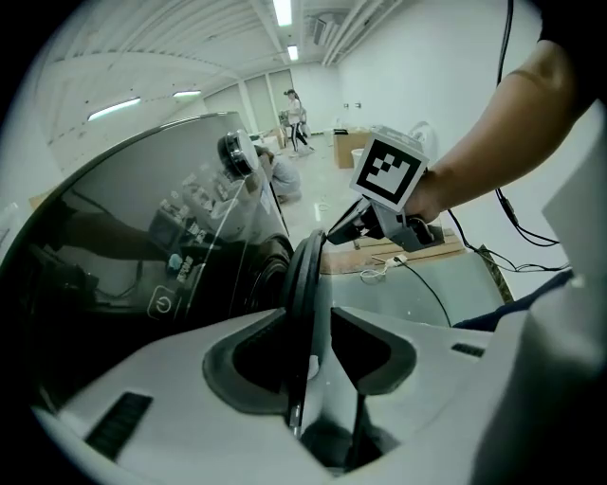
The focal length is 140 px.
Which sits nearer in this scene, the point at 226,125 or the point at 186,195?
the point at 186,195

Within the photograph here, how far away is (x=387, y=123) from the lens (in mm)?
1831

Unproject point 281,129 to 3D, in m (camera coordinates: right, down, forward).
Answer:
(-0.764, -3.322, 3.658)

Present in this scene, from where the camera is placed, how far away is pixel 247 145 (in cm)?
16.3

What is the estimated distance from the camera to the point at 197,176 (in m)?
0.095

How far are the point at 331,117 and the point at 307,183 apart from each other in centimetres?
352.6

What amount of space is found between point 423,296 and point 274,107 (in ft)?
19.930

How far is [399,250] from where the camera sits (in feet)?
3.228

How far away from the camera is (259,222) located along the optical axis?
0.207 m

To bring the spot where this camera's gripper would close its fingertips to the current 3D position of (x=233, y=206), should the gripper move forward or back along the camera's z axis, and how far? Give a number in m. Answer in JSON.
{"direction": "forward", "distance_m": 0.034}

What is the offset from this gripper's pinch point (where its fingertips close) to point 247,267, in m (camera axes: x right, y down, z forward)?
(-0.074, -0.022, 0.040)

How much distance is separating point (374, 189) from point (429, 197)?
0.270 ft

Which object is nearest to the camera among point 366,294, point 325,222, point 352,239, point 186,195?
point 186,195

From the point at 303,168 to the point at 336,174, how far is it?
76.6cm

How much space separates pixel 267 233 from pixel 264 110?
19.571ft

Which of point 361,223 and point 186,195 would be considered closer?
point 186,195

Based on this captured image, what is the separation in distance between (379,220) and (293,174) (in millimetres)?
1807

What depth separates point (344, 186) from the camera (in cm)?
206.7

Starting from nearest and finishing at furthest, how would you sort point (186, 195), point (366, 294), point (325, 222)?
point (186, 195)
point (366, 294)
point (325, 222)

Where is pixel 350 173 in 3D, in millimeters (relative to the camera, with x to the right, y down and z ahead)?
(768, -1146, 2320)

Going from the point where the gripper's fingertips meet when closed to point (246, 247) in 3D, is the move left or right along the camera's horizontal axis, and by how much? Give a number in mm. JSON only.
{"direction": "left", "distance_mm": 77}

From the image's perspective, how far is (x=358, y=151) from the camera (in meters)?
2.050

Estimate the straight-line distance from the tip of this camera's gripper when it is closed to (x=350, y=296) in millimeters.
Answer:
752

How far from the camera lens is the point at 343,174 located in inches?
91.15

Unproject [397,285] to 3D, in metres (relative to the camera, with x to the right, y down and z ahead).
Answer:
(0.549, 0.281, 0.753)

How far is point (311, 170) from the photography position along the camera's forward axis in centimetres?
256.4

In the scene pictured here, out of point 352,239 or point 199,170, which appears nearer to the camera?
point 199,170
